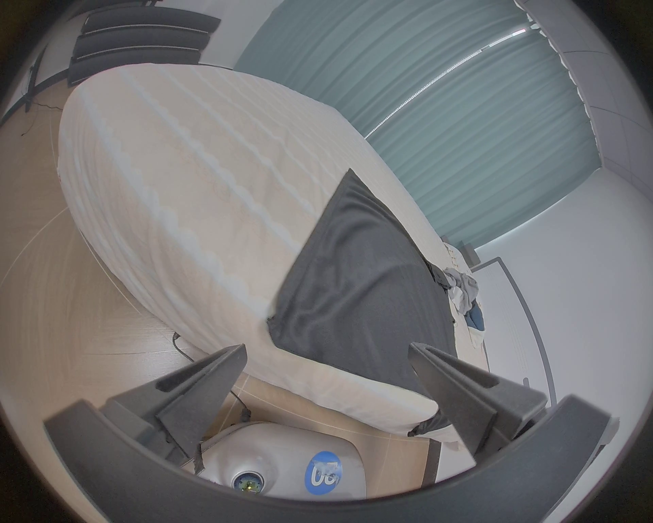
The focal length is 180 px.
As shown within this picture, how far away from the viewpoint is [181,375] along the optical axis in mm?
50

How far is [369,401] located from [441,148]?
6.103 feet

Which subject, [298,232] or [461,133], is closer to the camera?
[298,232]

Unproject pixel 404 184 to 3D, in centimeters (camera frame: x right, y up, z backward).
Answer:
(77.3, 75.5, -154.6)

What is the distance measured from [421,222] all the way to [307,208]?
0.966 m

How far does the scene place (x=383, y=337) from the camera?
0.216 metres

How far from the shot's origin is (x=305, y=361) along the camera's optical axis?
0.562 ft

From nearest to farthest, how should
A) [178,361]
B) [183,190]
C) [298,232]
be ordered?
[183,190] < [298,232] < [178,361]

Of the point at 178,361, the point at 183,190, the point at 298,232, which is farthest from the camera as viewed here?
the point at 178,361

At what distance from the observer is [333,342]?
166mm

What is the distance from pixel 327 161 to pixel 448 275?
764 mm

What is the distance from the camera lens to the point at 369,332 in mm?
202

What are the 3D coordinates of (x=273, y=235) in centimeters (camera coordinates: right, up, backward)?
(-5.3, 2.7, -17.7)

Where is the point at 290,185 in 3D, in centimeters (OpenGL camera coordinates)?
(-4.9, 10.9, -23.8)

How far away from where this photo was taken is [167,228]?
0.116 m

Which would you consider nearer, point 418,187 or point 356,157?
point 356,157

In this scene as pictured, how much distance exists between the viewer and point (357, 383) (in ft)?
0.616

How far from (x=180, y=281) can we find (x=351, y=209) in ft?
0.940

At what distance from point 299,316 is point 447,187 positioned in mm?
1910

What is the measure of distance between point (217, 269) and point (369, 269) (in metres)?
0.201

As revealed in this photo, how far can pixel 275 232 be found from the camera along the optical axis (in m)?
0.181

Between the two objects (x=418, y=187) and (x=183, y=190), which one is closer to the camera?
(x=183, y=190)

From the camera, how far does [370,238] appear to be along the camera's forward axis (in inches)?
12.63
